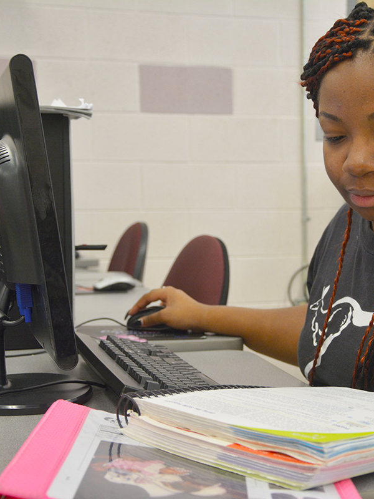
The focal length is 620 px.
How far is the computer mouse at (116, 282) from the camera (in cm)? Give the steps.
Opposite edges: (95, 283), (139, 283)
Real size ≈ 14.4 cm
Size in pixels = 139 - 95 = 44 px
Distance = focal length · real size / size in pixels = 620 · 14.4 / 44 = 202.9 cm
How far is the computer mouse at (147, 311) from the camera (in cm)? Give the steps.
Opposite edges: (127, 327), (168, 326)
Real size ≈ 8.7 cm
Size in pixels = √((168 - 127)² + (327 - 326)²) = 41 px
Distance = focal length · real size / size in pixels = 620 · 8.7 / 41 = 131.6 cm
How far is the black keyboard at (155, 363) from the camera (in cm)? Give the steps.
Opposite edges: (80, 353), (217, 383)
Real size ≈ 19.8 cm
Size in pixels = √((217 - 80)² + (383 - 353)²) = 140 px
Distance = focal length · real size / size in pixels = 620 · 19.8 / 140 = 87.7 cm
